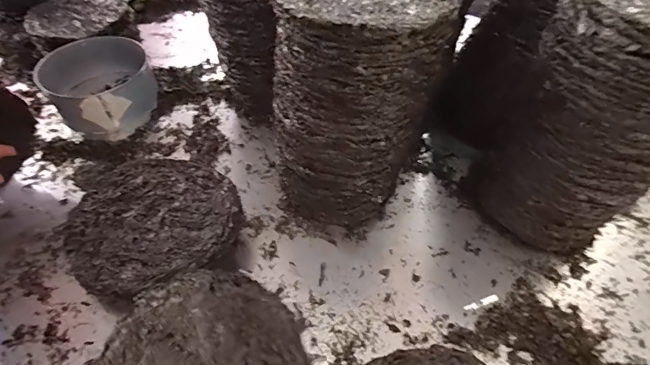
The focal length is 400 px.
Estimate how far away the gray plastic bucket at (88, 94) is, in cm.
76.6
